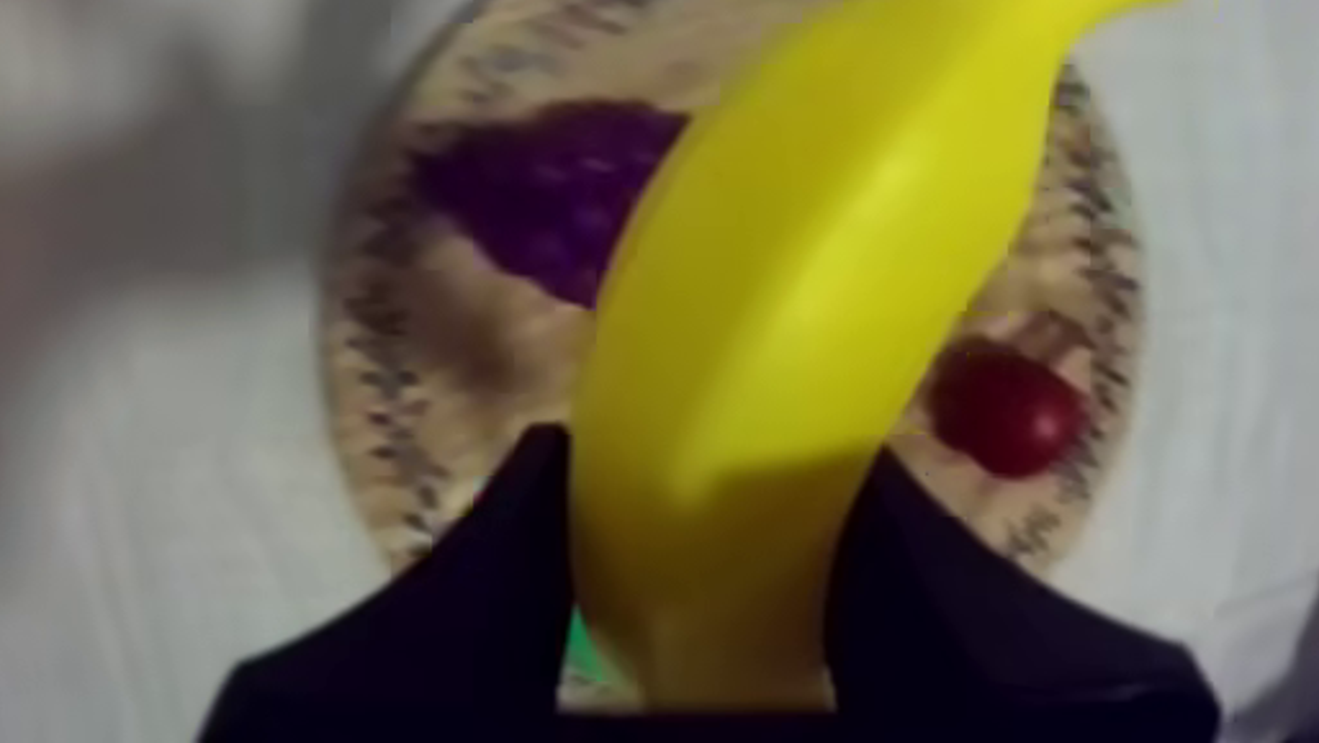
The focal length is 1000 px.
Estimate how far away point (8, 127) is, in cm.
28.8
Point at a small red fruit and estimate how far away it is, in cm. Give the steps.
Position in the image: (1006, 410)
Opposite edges: (971, 457), (1032, 361)
Size in pixels = √((1032 - 971)² + (457 - 361)²) = 114 px
Physical size ≈ 4.3 cm
Distance from the camera = focal length · physical size / size in pixels = 1000 · 4.3 / 114 = 37.7 cm
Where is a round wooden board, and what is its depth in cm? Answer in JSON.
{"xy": [620, 19], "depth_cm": 32.5}
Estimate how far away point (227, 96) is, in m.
0.308
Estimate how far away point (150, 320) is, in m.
0.312
